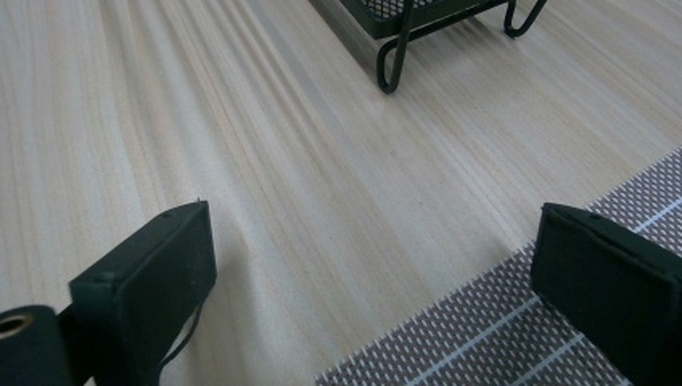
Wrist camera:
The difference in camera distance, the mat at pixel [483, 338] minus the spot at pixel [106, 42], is -5 cm.
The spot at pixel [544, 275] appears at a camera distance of 8 cm.
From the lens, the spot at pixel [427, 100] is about 13 cm away.
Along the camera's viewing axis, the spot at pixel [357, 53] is 14 cm out.
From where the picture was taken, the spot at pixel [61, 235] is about 10 cm away.
